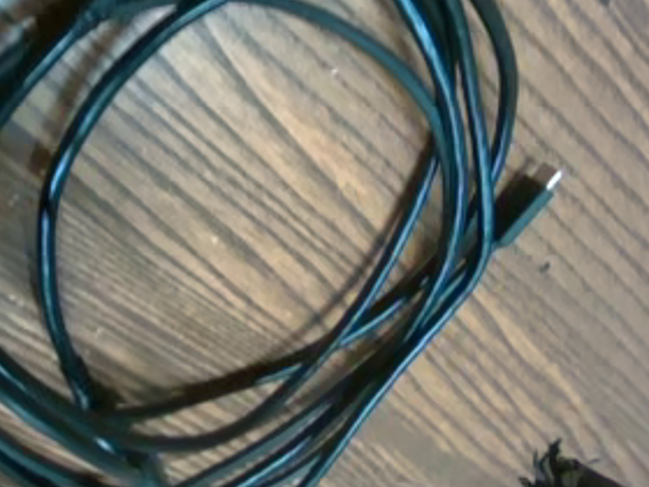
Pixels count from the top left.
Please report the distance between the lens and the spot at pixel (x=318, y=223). 22.9 centimeters or so.
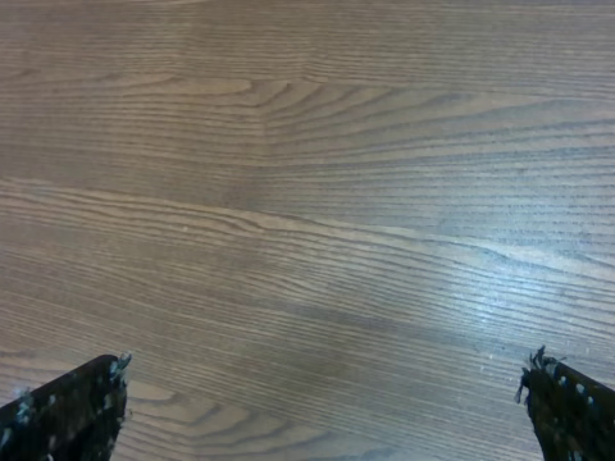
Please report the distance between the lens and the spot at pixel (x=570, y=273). 29.3 centimeters or so.
